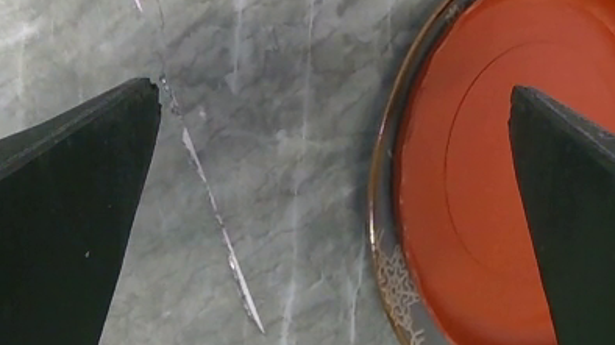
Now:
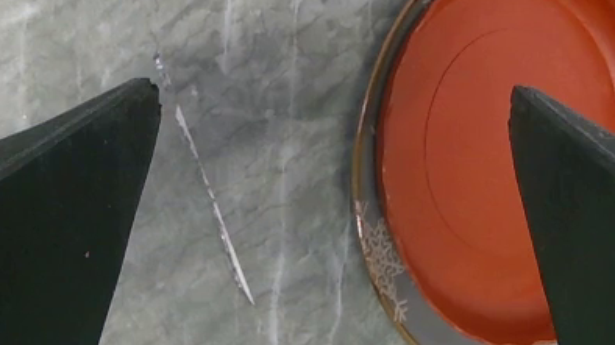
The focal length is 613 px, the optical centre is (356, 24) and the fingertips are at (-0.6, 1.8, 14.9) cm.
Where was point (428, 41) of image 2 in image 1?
[451, 56]
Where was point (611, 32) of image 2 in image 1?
out of view
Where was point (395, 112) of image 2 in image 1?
[415, 131]
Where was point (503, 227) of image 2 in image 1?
[525, 250]
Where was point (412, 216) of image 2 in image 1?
[430, 241]
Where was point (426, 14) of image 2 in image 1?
[451, 30]
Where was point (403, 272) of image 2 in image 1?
[419, 301]
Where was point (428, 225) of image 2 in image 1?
[447, 251]
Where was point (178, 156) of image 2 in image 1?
[185, 181]
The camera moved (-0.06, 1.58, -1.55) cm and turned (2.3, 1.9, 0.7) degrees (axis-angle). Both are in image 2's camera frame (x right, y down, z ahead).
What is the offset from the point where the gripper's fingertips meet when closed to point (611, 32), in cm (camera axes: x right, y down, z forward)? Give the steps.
Match in image 1: out of view, so can't triangulate
Depth by eye ≈ 31.4 cm
Right of the camera = (x - centre x) * depth / focal length = (611 - 356) * 31.4 / 613 = 13.1 cm
Down from the camera = (y - centre y) * depth / focal length = (32 - 24) * 31.4 / 613 = 0.4 cm
Offset = (right, down, depth) - fingertips = (13.1, 0.4, 31.4) - (-0.6, 1.8, 14.9) = (13.7, -1.4, 16.5) cm
Is that point where the fingertips would close? no
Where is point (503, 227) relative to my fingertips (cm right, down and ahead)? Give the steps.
Match in image 1: (525, 250)
Lens distortion: small
Corrected for the turn = (525, 250) rotated by (-2.3, -1.9, -0.7) degrees = (509, 274)
Shift in y = 274 - 227 = 47 px
Pixels from centre = 274 - 24 = 250 px
Depth = (focal length * move down - pixels from centre * move ahead) / shift = (613 * 1.58 - 250 * (-1.55)) / 47 = (968.54 - (-387.5)) / 47 = 1356.04 / 47 = 28.9 cm
Right of the camera = (x - centre x) * depth / focal length = (503 - 356) * 28.9 / 613 = 6.9 cm
Down from the camera = (y - centre y) * depth / focal length = (227 - 24) * 28.9 / 613 = 9.6 cm
Offset = (right, down, depth) - fingertips = (6.9, 9.6, 28.9) - (-0.6, 1.8, 14.9) = (7.5, 7.8, 14.0) cm
Is that point where the fingertips would close? no
